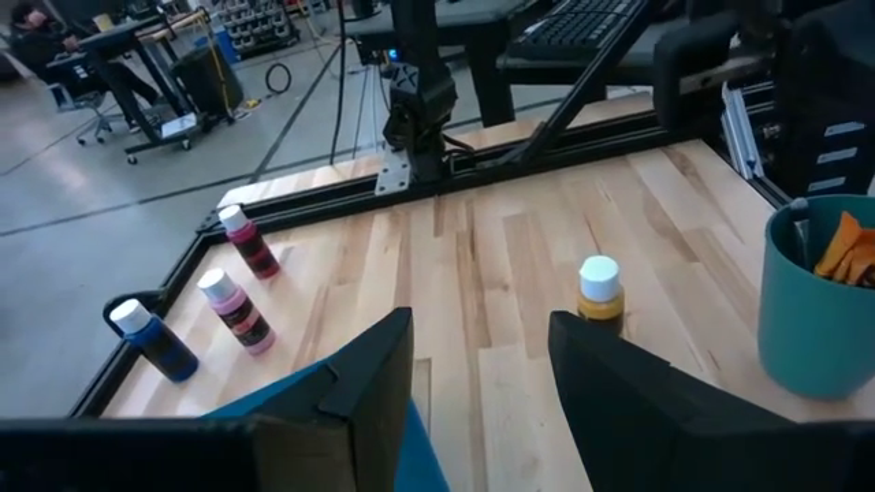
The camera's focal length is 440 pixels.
The lateral offset of the teal cup from the gripper fingertips is 8.0 inches right.
In the gripper's forward direction, the gap from the tips to the teal cup measures 5.0 inches.
